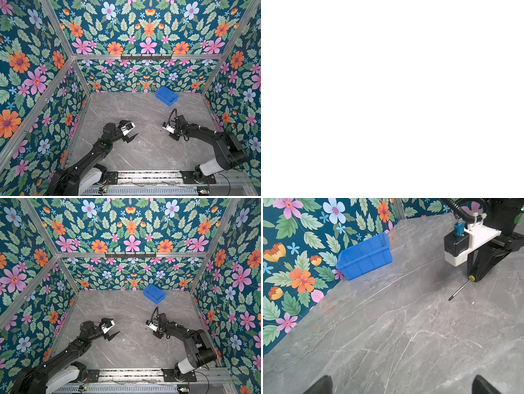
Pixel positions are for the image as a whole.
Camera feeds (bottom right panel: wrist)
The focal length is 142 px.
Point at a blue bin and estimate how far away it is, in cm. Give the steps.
Pixel: (364, 258)
Edges: (337, 269), (389, 246)
Apparent size = √((389 − 337)² + (269 − 246)²) = 57 px
True size ≈ 19.4 cm
Distance from the camera = focal length × true size ÷ apparent size = 142 × 19.4 ÷ 57 = 48.3 cm
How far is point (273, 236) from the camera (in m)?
0.419
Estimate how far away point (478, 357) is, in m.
0.234
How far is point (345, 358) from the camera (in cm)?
32.0
